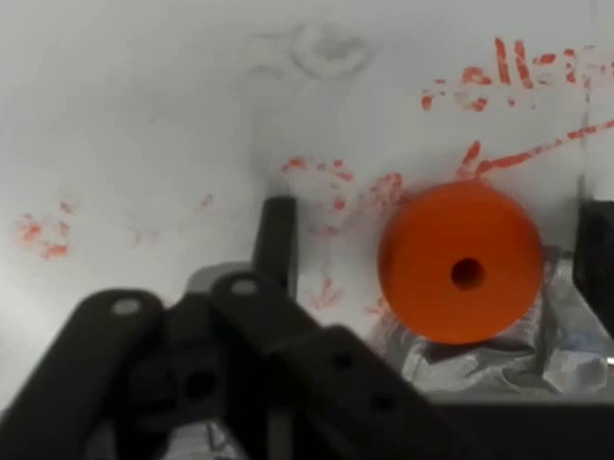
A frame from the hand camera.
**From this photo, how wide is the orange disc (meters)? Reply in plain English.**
The orange disc: about 0.036 metres.

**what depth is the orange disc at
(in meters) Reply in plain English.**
Estimated at 0.163 metres.

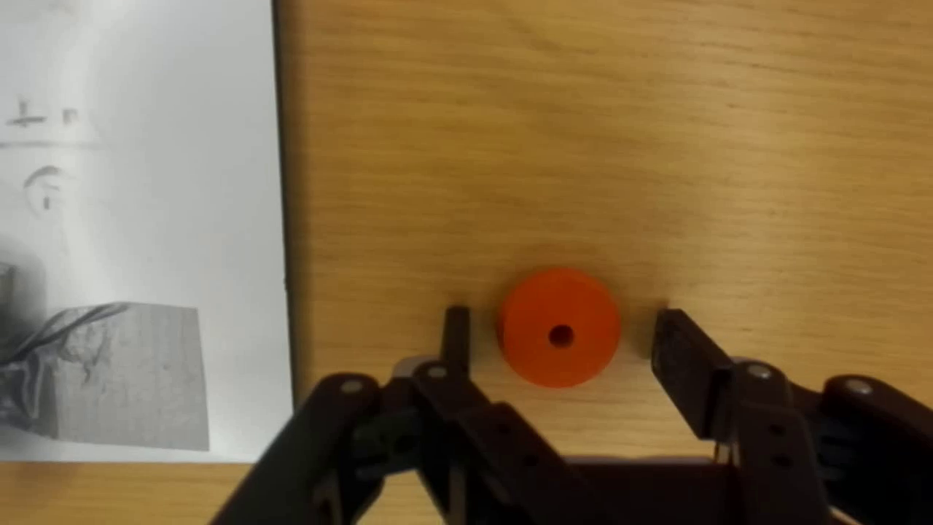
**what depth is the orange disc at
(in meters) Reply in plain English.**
Estimated at 0.154 metres.

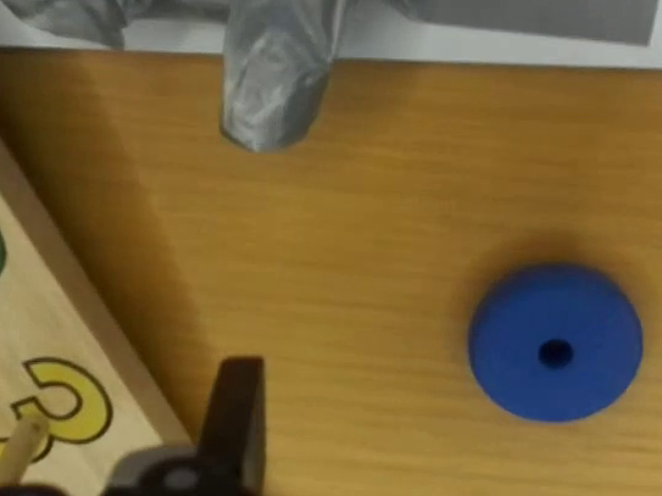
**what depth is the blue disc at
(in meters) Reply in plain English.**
Estimated at 0.191 metres.

